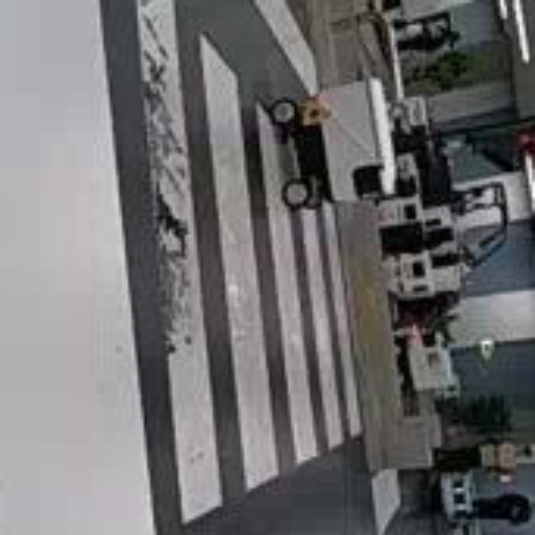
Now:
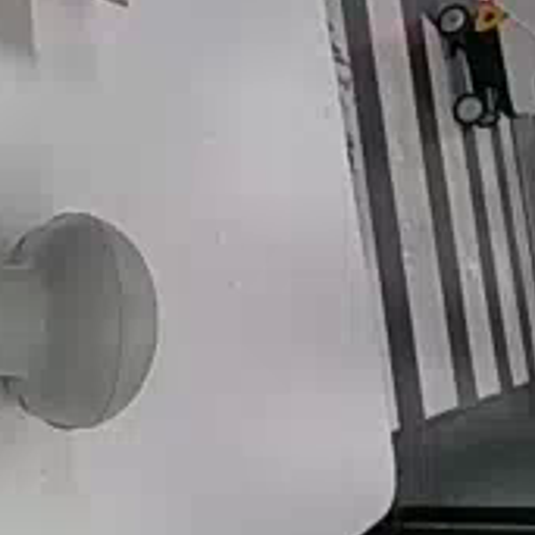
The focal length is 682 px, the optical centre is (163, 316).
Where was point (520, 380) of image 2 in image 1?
[336, 441]
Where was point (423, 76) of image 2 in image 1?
[256, 161]
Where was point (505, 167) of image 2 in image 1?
[327, 244]
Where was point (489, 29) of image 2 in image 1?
[314, 124]
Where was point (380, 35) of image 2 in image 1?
[216, 124]
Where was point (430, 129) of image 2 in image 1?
[260, 207]
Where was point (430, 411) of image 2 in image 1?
[251, 483]
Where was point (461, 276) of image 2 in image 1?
[284, 349]
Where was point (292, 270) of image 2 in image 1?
[68, 527]
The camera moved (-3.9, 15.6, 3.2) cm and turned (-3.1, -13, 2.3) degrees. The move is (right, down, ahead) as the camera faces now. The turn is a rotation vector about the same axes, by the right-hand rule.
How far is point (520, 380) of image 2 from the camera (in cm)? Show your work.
In image 1: (336, 441)
Lens distortion: small
Corrected for the turn = (336, 441) rotated by (3.1, 13, -2.3) degrees = (516, 402)
Parallax in y = 402 − 380 = 22 px
Pixels from centre = 402 − 316 = 86 px
Depth = (focal length × move down − pixels from centre × move ahead) / parallax = (682 × 15.6 − 86 × 3.2) / 22 = (10639.2 − 275.2) / 22 = 10364 / 22 = 471.1 cm
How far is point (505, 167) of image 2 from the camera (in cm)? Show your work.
In image 1: (327, 244)
Lens distortion: small
Corrected for the turn = (327, 244) rotated by (3.1, 13, -2.3) degrees = (501, 188)
Parallax in y = 188 − 167 = 21 px
Pixels from centre = 188 − 316 = -128 px
Depth = (focal length × move down − pixels from centre × move ahead) / parallax = (682 × 15.6 − (-128) × 3.2) / 21 = (10639.2 − (-409.6)) / 21 = 11048.8 / 21 = 526.1 cm
